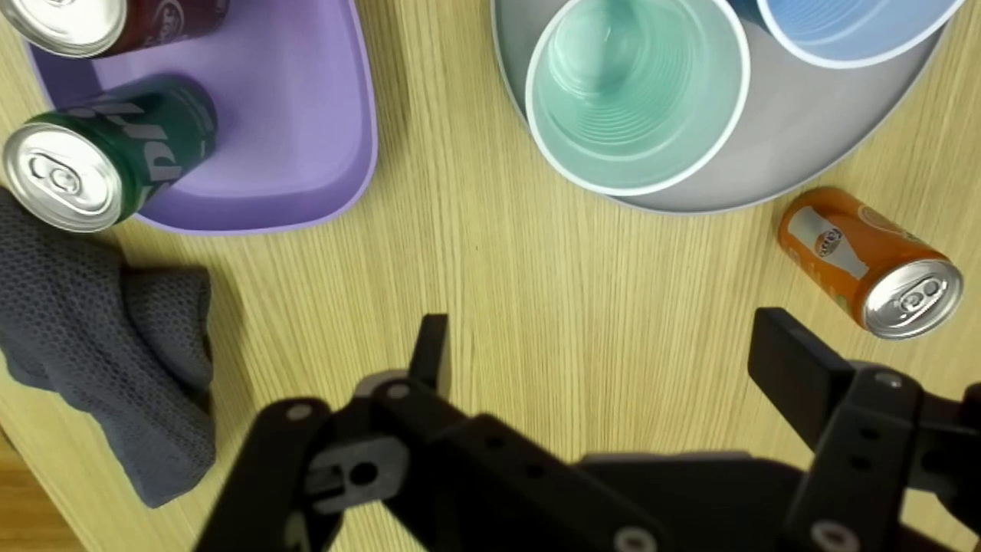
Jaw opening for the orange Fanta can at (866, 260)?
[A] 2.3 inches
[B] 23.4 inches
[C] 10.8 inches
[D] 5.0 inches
A
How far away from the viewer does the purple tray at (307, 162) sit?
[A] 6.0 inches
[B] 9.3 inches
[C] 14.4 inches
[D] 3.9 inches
C
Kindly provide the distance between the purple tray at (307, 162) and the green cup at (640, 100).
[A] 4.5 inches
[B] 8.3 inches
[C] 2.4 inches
B
